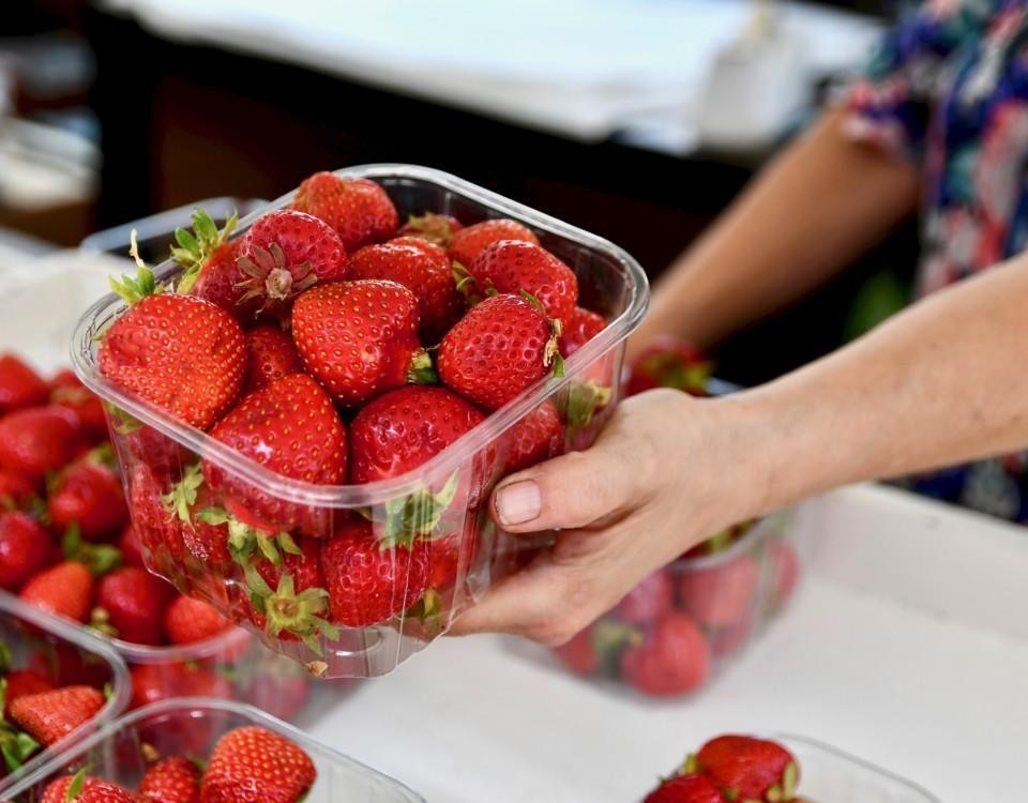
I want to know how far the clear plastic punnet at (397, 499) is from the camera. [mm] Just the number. 511
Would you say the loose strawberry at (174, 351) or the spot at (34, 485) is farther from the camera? spot at (34, 485)
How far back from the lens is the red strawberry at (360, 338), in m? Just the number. 0.525
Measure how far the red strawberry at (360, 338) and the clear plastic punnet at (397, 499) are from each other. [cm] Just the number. 4.6
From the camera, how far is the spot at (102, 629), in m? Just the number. 0.663
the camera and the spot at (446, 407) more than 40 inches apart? No.
